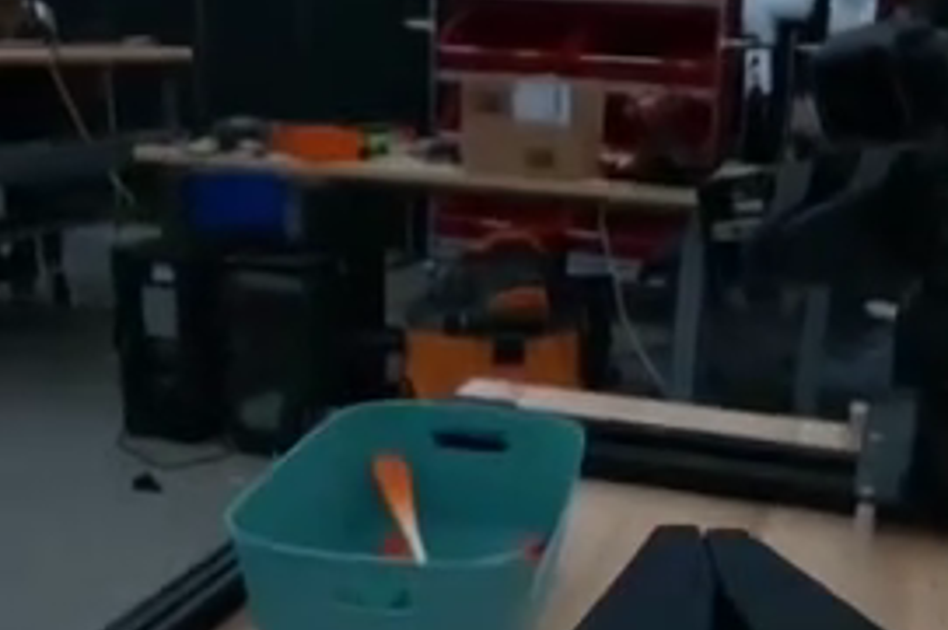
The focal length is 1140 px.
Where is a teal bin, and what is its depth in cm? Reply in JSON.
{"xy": [386, 628], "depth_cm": 49.4}
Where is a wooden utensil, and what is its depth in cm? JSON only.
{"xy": [393, 477], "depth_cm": 66.3}
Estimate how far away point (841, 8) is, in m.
2.373
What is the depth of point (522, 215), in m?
3.283
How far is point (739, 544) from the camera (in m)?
0.102
